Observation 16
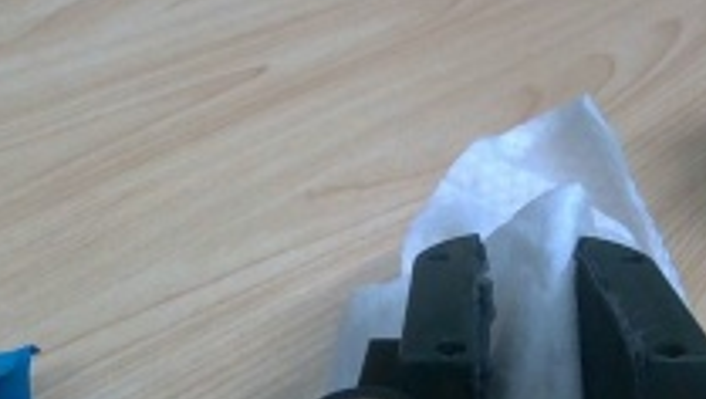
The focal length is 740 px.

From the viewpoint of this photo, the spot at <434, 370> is 7.1 centimeters away.
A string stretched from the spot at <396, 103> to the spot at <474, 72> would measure 3.5 centimeters.
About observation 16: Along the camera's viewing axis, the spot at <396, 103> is 25.4 centimeters out.
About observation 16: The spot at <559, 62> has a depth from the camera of 27.8 centimeters.
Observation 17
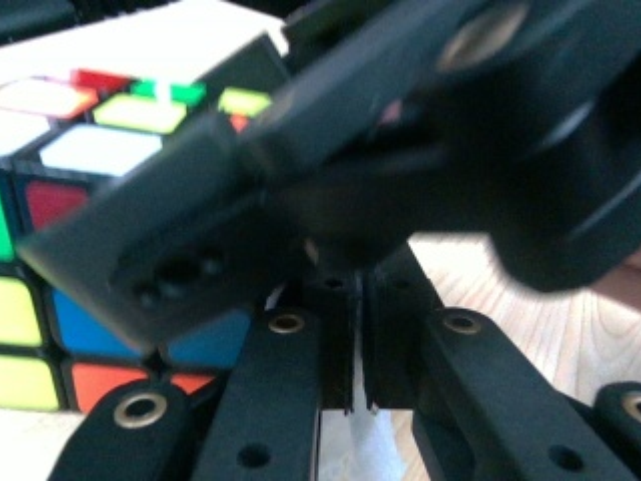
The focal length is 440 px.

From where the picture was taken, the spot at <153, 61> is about 37.5 centimeters away.
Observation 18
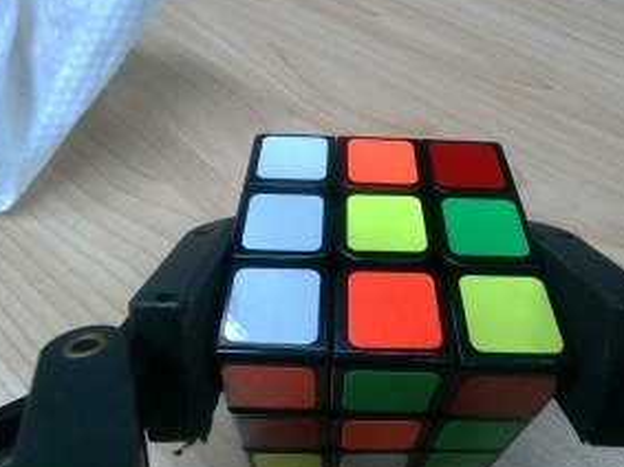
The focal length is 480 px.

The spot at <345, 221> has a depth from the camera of 7.9 centimeters.
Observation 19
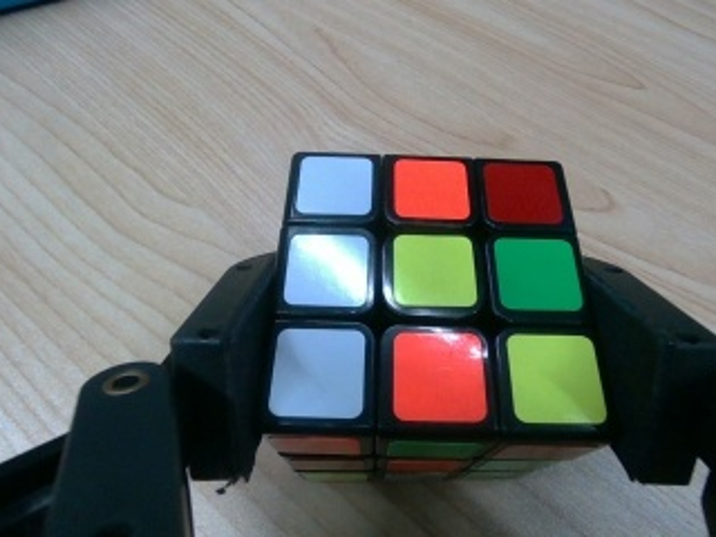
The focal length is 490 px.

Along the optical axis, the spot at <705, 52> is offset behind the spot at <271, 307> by 12.4 centimeters.
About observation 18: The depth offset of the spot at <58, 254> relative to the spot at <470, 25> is -8.5 centimeters.
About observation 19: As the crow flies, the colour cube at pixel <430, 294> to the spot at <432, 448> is 2.2 centimeters.
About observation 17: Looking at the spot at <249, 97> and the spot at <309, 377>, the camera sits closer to the spot at <309, 377>.
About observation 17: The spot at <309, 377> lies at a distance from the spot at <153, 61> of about 38.2 centimeters.
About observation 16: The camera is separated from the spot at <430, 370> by 7.2 centimeters.
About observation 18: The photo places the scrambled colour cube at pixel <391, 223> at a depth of 7.9 centimeters.
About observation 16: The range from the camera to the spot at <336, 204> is 21.9 centimeters.
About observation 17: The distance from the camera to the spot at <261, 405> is 6.4 centimeters.
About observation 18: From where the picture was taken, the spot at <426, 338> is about 6.6 centimeters away.
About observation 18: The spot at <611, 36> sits 24.5 centimeters from the camera.
